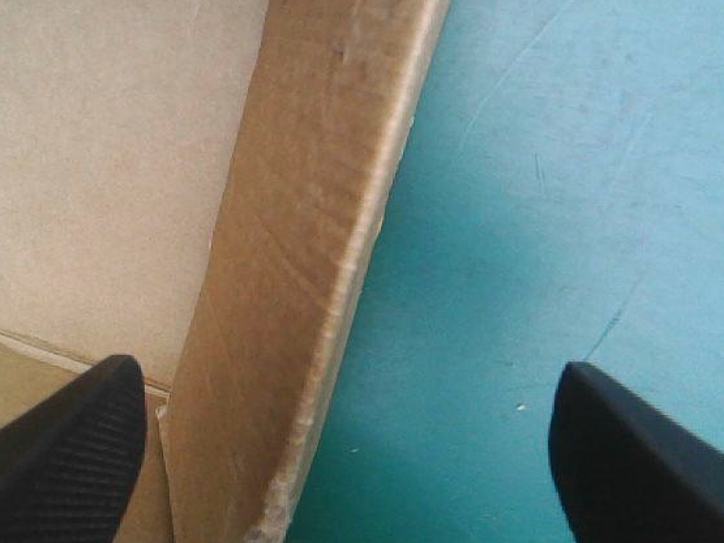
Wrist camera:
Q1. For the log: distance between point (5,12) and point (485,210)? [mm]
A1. 176mm

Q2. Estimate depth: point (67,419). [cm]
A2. 9.2cm

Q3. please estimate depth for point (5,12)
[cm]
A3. 21.3cm

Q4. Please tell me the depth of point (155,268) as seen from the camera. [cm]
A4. 22.6cm

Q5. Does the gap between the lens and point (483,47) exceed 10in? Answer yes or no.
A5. no

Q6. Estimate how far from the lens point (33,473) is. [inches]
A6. 3.2in

